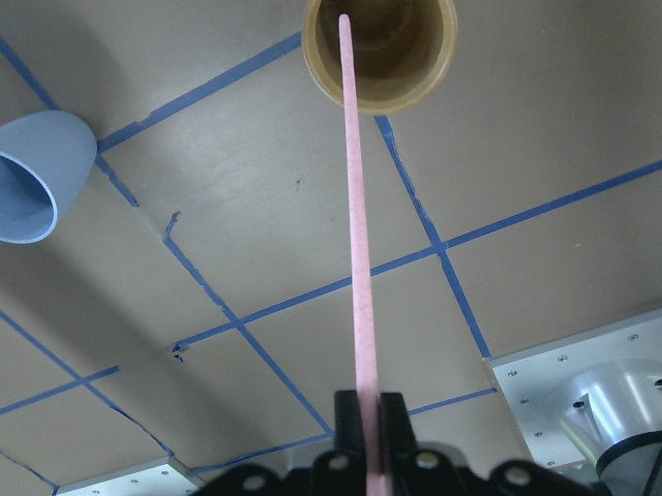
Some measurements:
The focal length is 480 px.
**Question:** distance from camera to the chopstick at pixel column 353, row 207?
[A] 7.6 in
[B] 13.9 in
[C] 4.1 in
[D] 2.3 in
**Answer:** A

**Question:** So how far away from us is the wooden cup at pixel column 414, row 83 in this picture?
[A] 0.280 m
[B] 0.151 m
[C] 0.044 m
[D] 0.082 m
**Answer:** A

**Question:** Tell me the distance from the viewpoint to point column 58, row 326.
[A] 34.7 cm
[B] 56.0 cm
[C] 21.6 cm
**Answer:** B

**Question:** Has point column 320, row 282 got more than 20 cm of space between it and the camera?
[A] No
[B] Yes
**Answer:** B

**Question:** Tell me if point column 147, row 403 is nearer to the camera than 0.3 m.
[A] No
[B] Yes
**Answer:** A

